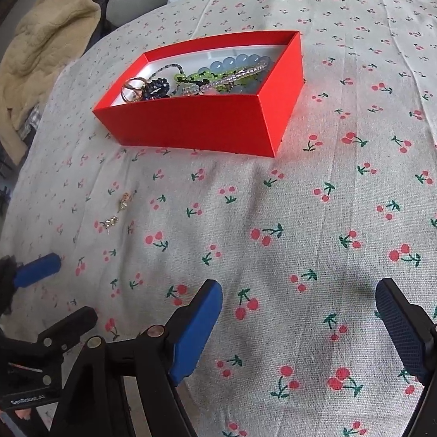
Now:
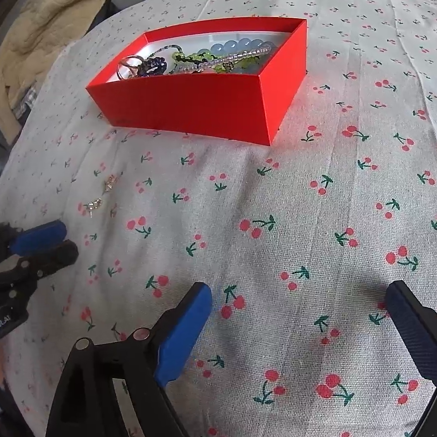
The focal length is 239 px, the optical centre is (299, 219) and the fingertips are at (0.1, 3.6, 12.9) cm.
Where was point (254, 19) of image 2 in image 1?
[249, 33]
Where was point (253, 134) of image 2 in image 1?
[257, 147]
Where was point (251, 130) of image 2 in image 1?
[255, 144]
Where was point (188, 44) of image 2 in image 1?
[188, 62]
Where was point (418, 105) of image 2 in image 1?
[414, 106]
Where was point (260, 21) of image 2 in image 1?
[255, 35]
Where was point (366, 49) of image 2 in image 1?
[361, 52]
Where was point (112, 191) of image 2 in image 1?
[128, 209]
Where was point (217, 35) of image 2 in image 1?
[215, 52]
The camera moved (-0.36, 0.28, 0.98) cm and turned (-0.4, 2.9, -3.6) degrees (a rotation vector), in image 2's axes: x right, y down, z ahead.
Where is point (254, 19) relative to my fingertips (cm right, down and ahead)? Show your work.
In image 1: (249, 33)
Lens distortion: too large to triangulate
Depth by eye ≈ 13.9 cm
Right of the camera ≈ -3.6 cm
Down from the camera ≈ -16.0 cm
From the fingertips = (right, down, depth) − fingertips = (-3.6, -16.0, 13.9) − (0.1, 3.6, 12.9) = (-3.7, -19.6, 1.0) cm
Between the fingers? no
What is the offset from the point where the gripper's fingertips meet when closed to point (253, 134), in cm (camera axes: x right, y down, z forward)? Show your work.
In image 1: (257, 147)
Lens distortion: small
Corrected for the turn = (257, 147) rotated by (0.4, -2.9, 3.6) degrees = (249, 142)
Parallax in y = 142 − 134 = 8 px, too small to triangulate
Depth by eye ≈ 14.3 cm
Right of the camera ≈ -2.9 cm
Down from the camera ≈ -5.4 cm
From the fingertips = (right, down, depth) − fingertips = (-2.9, -5.4, 14.3) − (0.1, 3.6, 12.9) = (-3.0, -9.0, 1.4) cm
Between the fingers? no
